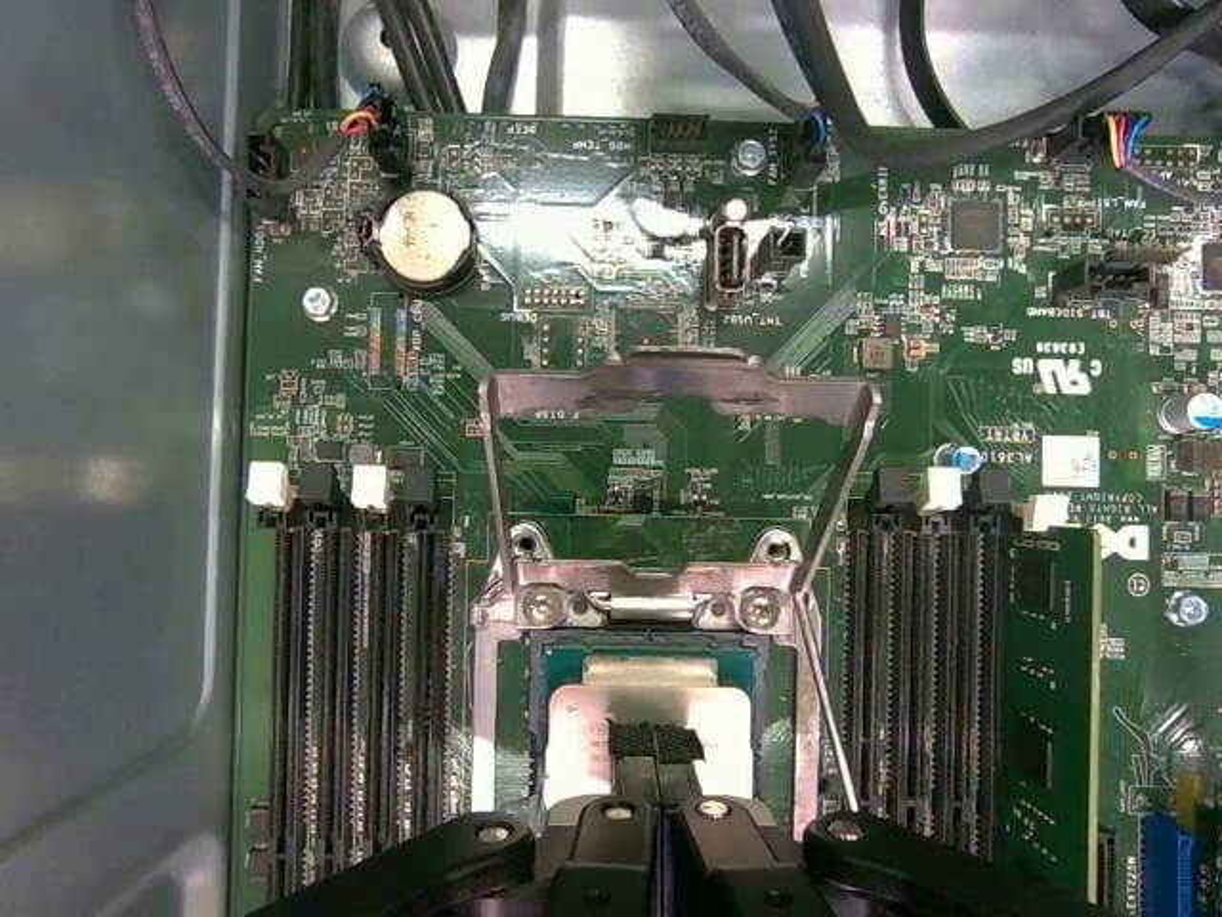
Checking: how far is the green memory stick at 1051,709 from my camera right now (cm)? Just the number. 14.6
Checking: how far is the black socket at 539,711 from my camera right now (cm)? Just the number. 16.2
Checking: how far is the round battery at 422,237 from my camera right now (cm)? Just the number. 16.3
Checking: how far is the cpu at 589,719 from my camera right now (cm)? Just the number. 15.8
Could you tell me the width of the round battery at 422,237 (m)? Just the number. 0.022
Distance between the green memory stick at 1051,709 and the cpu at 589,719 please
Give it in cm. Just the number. 9.1
